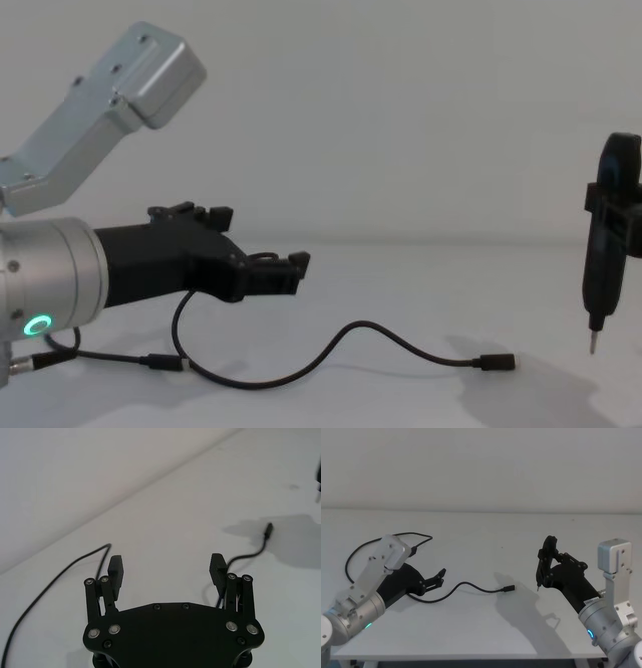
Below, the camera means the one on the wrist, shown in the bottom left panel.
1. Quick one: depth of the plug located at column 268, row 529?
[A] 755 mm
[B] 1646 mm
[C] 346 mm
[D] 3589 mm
C
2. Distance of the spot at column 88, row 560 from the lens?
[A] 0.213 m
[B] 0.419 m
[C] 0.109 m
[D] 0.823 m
B
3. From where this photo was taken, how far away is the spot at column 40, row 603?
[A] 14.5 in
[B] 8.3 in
A
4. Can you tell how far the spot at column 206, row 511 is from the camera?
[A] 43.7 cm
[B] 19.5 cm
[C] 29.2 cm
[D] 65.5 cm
A
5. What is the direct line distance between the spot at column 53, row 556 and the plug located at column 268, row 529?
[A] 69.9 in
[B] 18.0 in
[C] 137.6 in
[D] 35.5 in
B
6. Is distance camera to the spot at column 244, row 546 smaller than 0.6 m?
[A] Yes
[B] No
A
